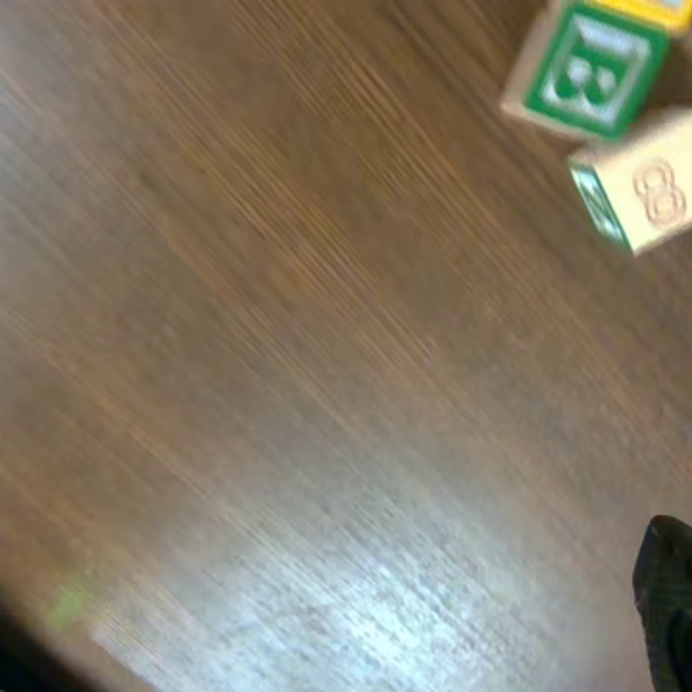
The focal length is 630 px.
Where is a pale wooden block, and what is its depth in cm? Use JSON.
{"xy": [650, 179], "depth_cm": 18.0}
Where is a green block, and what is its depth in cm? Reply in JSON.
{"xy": [604, 56], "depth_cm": 17.0}
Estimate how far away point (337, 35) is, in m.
0.203
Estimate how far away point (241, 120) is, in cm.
21.5
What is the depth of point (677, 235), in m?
0.213
